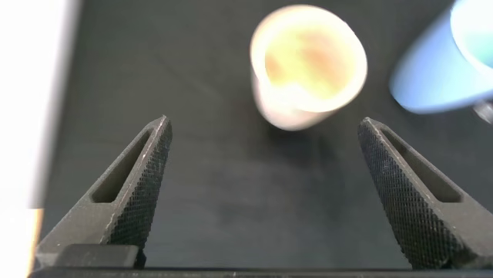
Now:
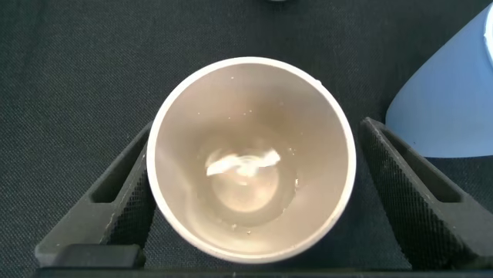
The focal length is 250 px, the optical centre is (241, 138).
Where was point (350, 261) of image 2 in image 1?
[346, 167]
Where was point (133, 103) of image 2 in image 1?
[211, 42]
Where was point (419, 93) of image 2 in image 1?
[412, 57]
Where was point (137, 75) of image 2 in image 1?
[216, 24]
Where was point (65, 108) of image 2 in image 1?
[164, 39]
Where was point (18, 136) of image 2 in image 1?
[131, 53]
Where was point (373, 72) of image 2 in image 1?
[388, 47]
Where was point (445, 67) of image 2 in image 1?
[429, 38]
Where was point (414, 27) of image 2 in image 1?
[426, 19]
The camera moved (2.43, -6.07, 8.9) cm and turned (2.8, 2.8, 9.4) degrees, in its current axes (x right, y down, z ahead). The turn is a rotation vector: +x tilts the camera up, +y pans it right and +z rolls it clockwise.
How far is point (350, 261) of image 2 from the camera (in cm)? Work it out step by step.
Same point in image 1: (346, 167)
Lens distortion: small
With the camera's turn undone = (346, 167) rotated by (-2.8, -2.8, -9.4) degrees = (337, 162)
Parallax in y = 162 - 261 = -99 px
Pixels from centre = 162 - 138 = 24 px
Depth = (focal length * move down - pixels from centre * move ahead) / parallax = (250 * (-6.07) - 24 * 8.9) / (-99) = (-1517.5 - 213.6) / (-99) = -1731.1 / (-99) = 17.5 cm
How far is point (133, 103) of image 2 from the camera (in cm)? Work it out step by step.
Same point in image 1: (211, 42)
Lens distortion: small
With the camera's turn undone = (211, 42) rotated by (-2.8, -2.8, -9.4) degrees = (185, 62)
Parallax in x = 185 - 133 = 52 px
Pixels from centre = 185 - 241 = -56 px
Depth = (focal length * move right - pixels from centre * move ahead) / parallax = (250 * 2.43 - (-56) * 8.9) / 52 = (607.5 - (-498.4)) / 52 = 1105.9 / 52 = 21.3 cm
